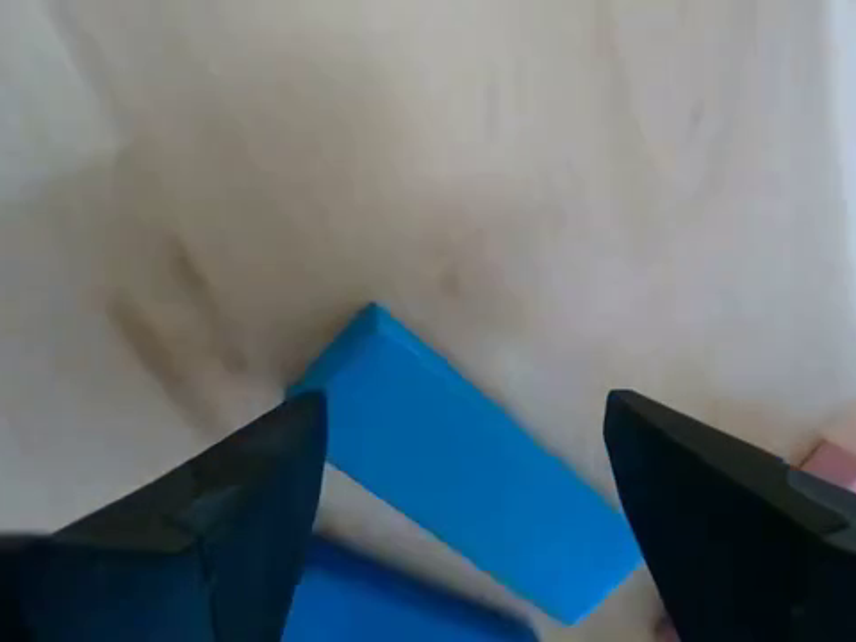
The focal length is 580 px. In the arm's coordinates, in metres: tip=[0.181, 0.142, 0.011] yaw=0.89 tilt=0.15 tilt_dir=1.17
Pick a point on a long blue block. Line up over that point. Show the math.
Long blue block: at (464, 468)
Where the gripper would land: (460, 390)
Gap right in the picture ≈ 0.001 m
Gap up in the picture ≈ -0.019 m
Picture right, in the arm's axes = (cos(yaw), sin(yaw)) = (cos(0.89), sin(0.89)) = (0.629, 0.777)
Picture up, in the arm's axes = (-sin(yaw), cos(yaw)) = (-0.777, 0.629)
Move = gap right × picture right + gap up × picture up = 0.001 × (0.629, 0.777) + (-0.019) × (-0.777, 0.629) = (0.015, -0.011) m
New position = tip + move = (0.181, 0.142) + (0.015, -0.011) = (0.196, 0.131) m
Distance to move = √(0.015² + (-0.011)²) = 0.019 m
Lined up already (within 0.02 m)? 0.019 < 0.02, so yes
